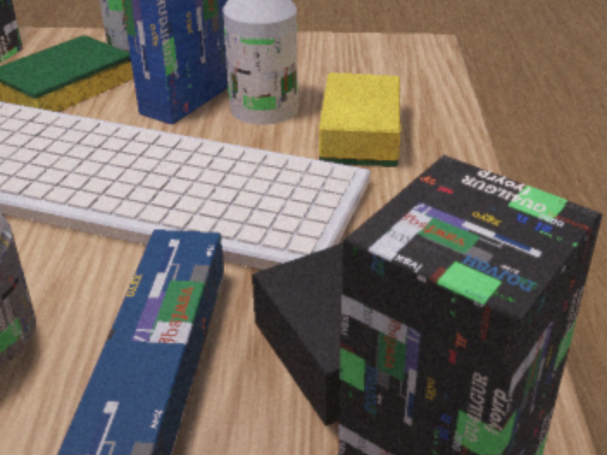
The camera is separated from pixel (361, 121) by 650 mm.
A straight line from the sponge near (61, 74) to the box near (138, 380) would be 399 mm long.
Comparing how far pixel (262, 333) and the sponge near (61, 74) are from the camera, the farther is the sponge near (61, 74).
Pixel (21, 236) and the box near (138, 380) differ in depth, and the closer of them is the box near (138, 380).
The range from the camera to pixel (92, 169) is 631 mm.
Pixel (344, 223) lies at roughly 582 mm from the camera.
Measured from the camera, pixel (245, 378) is 480 mm away.
